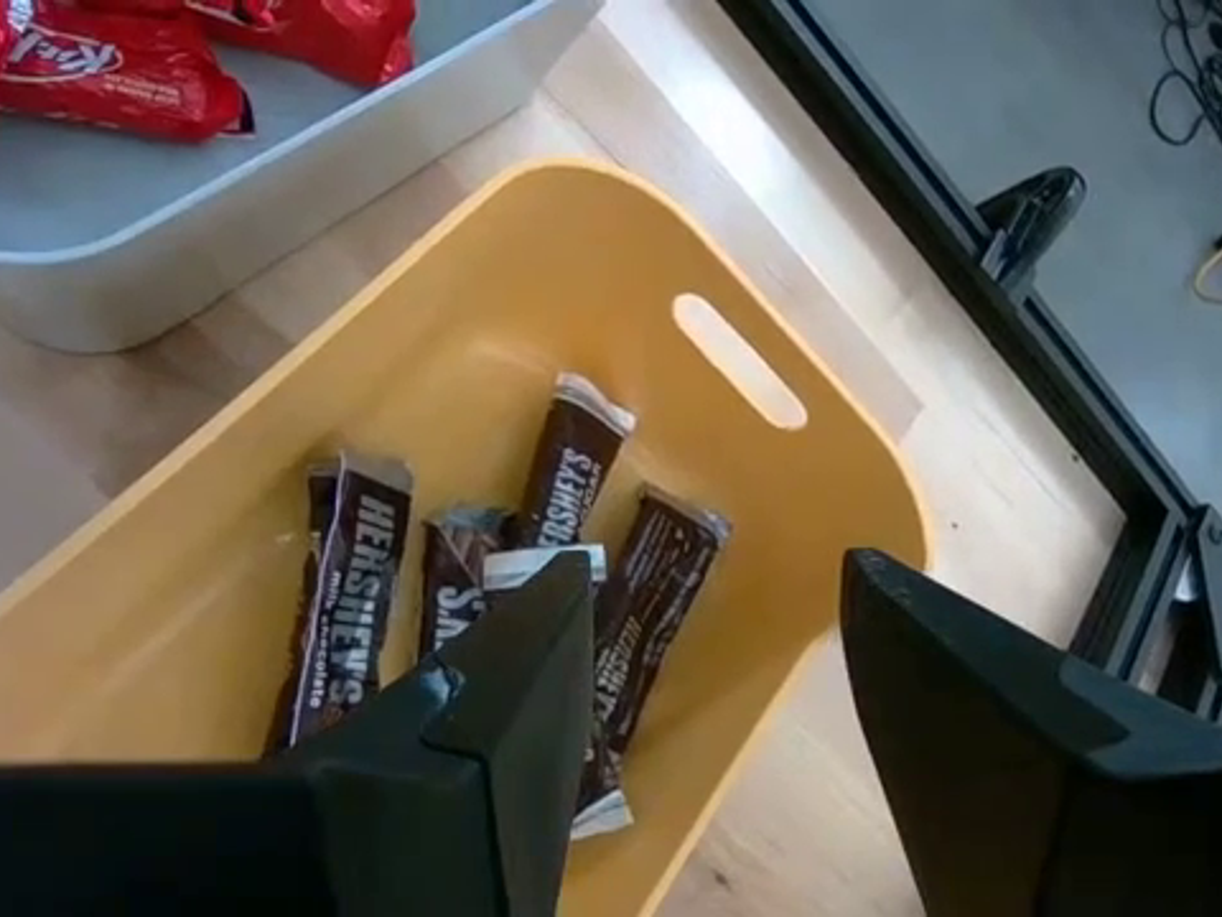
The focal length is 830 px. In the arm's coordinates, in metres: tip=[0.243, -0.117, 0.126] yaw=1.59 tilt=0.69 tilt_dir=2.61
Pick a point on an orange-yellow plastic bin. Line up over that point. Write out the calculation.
Orange-yellow plastic bin: at (118, 661)
Going straight down, the gripper lands at: (495, 616)
Error right in the image ≈ -0.090 m
Error up in the image ≈ -0.012 m
Image right, in the arm's axes = (cos(yaw), sin(yaw)) = (cos(1.59), sin(1.59)) = (-0.019, 1.000)
Image up, in the arm's axes = (-sin(yaw), cos(yaw)) = (-1.000, -0.019)
Move = error right × image right + error up × image up = -0.090 × (-0.019, 1.000) + (-0.012) × (-1.000, -0.019) = (0.014, -0.090) m
New position = tip + move = (0.243, -0.117) + (0.014, -0.090) = (0.257, -0.207) m
Length of the move = √(0.014² + (-0.090)²) = 0.091 m
Lined up before moving (within 0.02 m)? 0.091 ≥ 0.02, so no
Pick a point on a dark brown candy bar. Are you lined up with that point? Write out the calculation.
Dark brown candy bar: at (589, 429)
Going straight down, the gripper lands at: (495, 616)
Error right in the image ≈ 0.022 m
Error up in the image ≈ 0.055 m
Image right, in the arm's axes = (cos(yaw), sin(yaw)) = (cos(1.59), sin(1.59)) = (-0.019, 1.000)
Image up, in the arm's axes = (-sin(yaw), cos(yaw)) = (-1.000, -0.019)
Move = error right × image right + error up × image up = 0.022 × (-0.019, 1.000) + 0.055 × (-1.000, -0.019) = (-0.055, 0.021) m
New position = tip + move = (0.243, -0.117) + (-0.055, 0.021) = (0.188, -0.096) m
Length of the move = √((-0.055)² + 0.021²) = 0.059 m
Lined up (within 0.02 m)? 0.059 ≥ 0.02, so no
